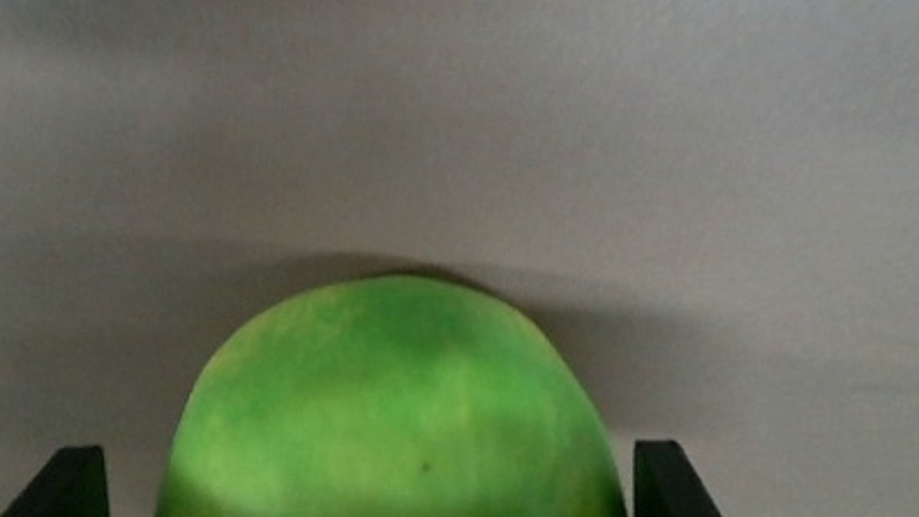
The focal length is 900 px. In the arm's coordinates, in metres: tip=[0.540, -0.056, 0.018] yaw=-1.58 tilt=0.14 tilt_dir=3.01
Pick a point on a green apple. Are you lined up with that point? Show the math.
Green apple: at (391, 501)
Where the gripper would land: (371, 460)
Gap right in the image ~ 0.006 m
Gap up in the image ~ 0.019 m (measured parallel to the ground, though from here the point appears below the landing spot)
Image right, in the arm's axes = (cos(yaw), sin(yaw)) = (cos(-1.58), sin(-1.58)) = (-0.009, -1.000)
Image up, in the arm's axes = (-sin(yaw), cos(yaw)) = (1.000, -0.009)
Move = gap right * image right + gap up * image up = 0.006 * (-0.009, -1.000) + 0.019 * (1.000, -0.009) = (0.019, -0.006) m
Target = tip + move = (0.540, -0.056) + (0.019, -0.006) = (0.559, -0.062) m
Length of the move = sqrt(0.019**2 + (-0.006)**2) = 0.01992 m
Lined up (within 0.02 m)? 0.01992 < 0.02, so yes
